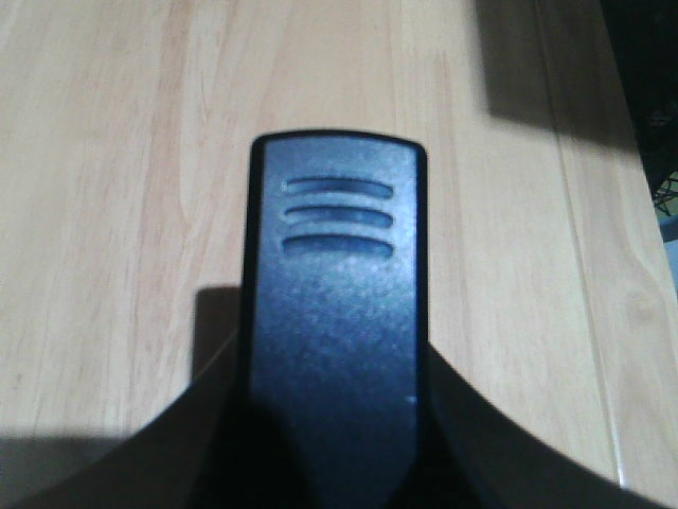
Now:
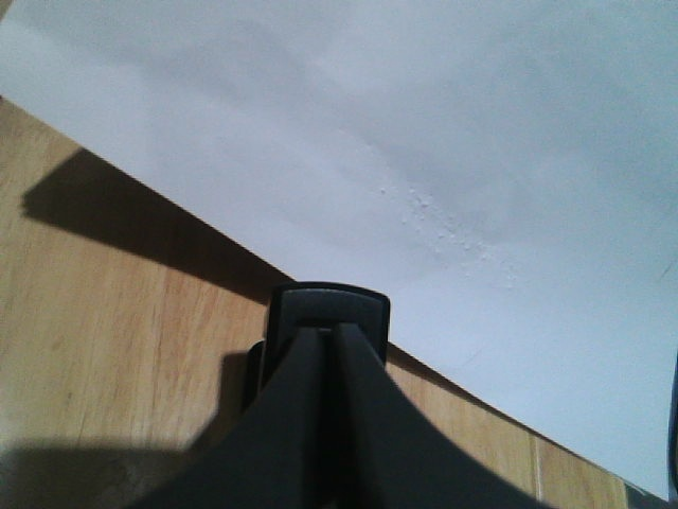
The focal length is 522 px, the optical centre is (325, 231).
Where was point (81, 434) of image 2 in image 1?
[35, 427]
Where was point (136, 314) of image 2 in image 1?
[103, 272]
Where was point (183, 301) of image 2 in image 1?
[164, 254]
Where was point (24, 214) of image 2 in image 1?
out of view
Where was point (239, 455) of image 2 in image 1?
on the gripper
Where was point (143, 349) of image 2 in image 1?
[115, 315]
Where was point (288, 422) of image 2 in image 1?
on the gripper
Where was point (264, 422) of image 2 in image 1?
on the gripper
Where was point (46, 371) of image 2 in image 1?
out of view
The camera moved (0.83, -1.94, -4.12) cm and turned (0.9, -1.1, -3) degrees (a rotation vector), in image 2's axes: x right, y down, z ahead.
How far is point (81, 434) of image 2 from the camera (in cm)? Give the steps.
In image 1: (35, 427)
Lens distortion: small
Without the rotation = (35, 427) rotated by (-0.9, 1.1, 3) degrees = (36, 419)
Parallax in x = 36 − 81 = -45 px
Pixels from centre = 36 − 325 = -289 px
Depth = (focal length × move right − pixels from centre × move ahead) / parallax = (522 × 0.83 − (-289) × (-4.12)) / (-45) = (433.26 − 1190.68) / (-45) = -757.42 / (-45) = 16.8 cm
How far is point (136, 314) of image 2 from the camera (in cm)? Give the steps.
In image 1: (103, 272)
Lens distortion: small
Without the rotation = (103, 272) rotated by (-0.9, 1.1, 3) degrees = (112, 269)
Parallax in y = 269 − 314 = -45 px
Pixels from centre = 269 − 231 = 38 px
Depth = (focal length × move down − pixels from centre × move ahead) / parallax = (522 × (-1.94) − 38 × (-4.12)) / (-45) = (-1012.68 − (-156.56)) / (-45) = -856.12 / (-45) = 19.0 cm
